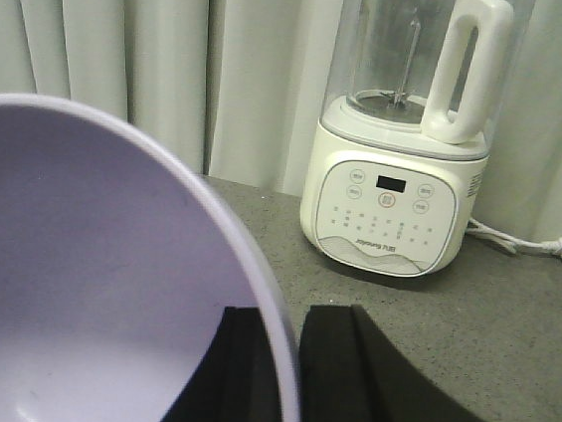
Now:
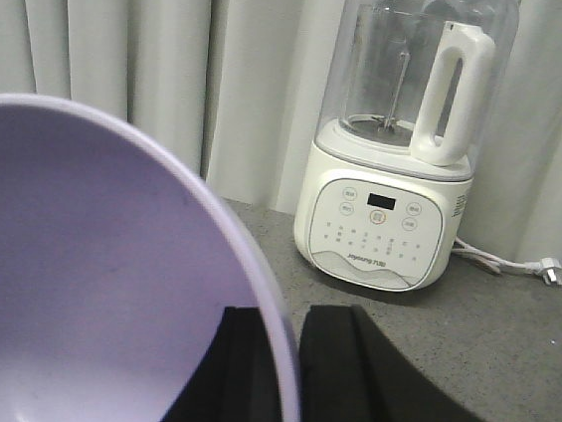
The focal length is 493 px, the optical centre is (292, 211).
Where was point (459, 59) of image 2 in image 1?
[474, 27]
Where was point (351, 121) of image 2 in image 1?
[359, 98]
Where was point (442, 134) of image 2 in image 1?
[456, 110]
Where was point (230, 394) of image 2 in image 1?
on the gripper
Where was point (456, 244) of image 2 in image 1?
[470, 224]
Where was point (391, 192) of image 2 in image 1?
[401, 174]
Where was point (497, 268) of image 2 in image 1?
[513, 248]
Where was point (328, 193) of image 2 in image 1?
[335, 176]
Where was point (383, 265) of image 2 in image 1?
[393, 250]
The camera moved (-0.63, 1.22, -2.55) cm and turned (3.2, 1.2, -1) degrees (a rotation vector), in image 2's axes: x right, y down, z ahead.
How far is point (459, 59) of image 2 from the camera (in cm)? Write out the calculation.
In image 1: (474, 27)
Lens distortion: small
Without the rotation = (474, 27) rotated by (-3.2, -1.2, 1) degrees = (462, 62)
Shift in x = 462 − 459 = 3 px, too small to triangulate
Depth by eye ≈ 53.6 cm
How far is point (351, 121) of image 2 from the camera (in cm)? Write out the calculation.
In image 1: (359, 98)
Lens distortion: small
Without the rotation = (359, 98) rotated by (-3.2, -1.2, 1) degrees = (350, 128)
Shift in y = 128 − 121 = 7 px, too small to triangulate
Depth by eye ≈ 63.9 cm
